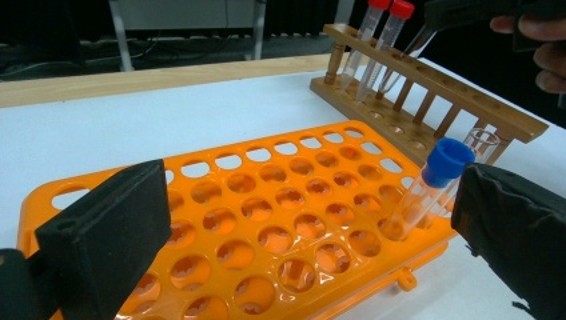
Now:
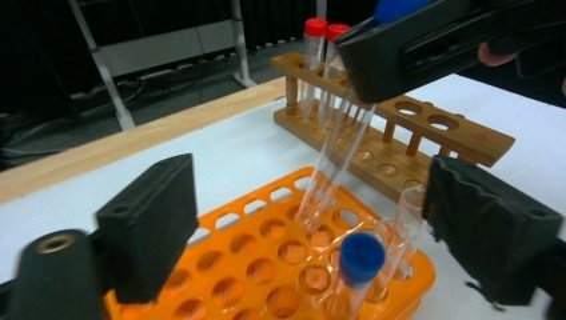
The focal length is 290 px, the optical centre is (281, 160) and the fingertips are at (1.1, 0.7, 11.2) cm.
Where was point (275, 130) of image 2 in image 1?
[310, 95]
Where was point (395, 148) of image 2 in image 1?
[424, 130]
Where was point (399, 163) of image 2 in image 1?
[428, 142]
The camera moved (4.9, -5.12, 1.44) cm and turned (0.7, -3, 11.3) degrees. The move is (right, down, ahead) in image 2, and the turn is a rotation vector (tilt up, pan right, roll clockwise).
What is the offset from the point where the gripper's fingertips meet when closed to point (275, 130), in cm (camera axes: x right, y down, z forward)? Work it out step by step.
In image 1: (310, 95)
Lens distortion: small
With the camera's turn undone = (310, 95) rotated by (-0.7, 3, -11.3) degrees = (312, 92)
Shift in y = 92 − 130 = -38 px
Pixels from centre = 92 − 160 = -68 px
Depth = (focal length × move down − pixels from centre × move ahead) / shift = (290 × (-5.12) − (-68) × 1.44) / (-38) = (-1484.8 − (-97.92)) / (-38) = -1386.88 / (-38) = 36.5 cm
Right of the camera = (x − centre x) × depth / focal length = (275 − 281) × 36.5 / 290 = -0.8 cm
Down from the camera = (y − centre y) × depth / focal length = (130 − 160) × 36.5 / 290 = -3.8 cm
From the fingertips = (right, down, depth) − fingertips = (-0.8, -3.8, 36.5) − (1.1, 0.7, 11.2) = (-1.9, -4.5, 25.3) cm
Would the fingertips close on that exact spot? no
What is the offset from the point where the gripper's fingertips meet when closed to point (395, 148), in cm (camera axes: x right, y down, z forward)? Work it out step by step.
In image 1: (424, 130)
Lens distortion: small
With the camera's turn undone = (424, 130) rotated by (-0.7, 3, -11.3) degrees = (434, 103)
Shift in y = 103 − 148 = -45 px
Pixels from centre = 103 − 160 = -57 px
Depth = (focal length × move down − pixels from centre × move ahead) / shift = (290 × (-5.12) − (-57) × 1.44) / (-45) = (-1484.8 − (-82.08)) / (-45) = -1402.72 / (-45) = 31.2 cm
Right of the camera = (x − centre x) × depth / focal length = (395 − 281) × 31.2 / 290 = 12.3 cm
Down from the camera = (y − centre y) × depth / focal length = (148 − 160) × 31.2 / 290 = -1.3 cm
From the fingertips = (right, down, depth) − fingertips = (12.3, -1.3, 31.2) − (1.1, 0.7, 11.2) = (11.2, -2.0, 20.0) cm
Would the fingertips close on that exact spot? no
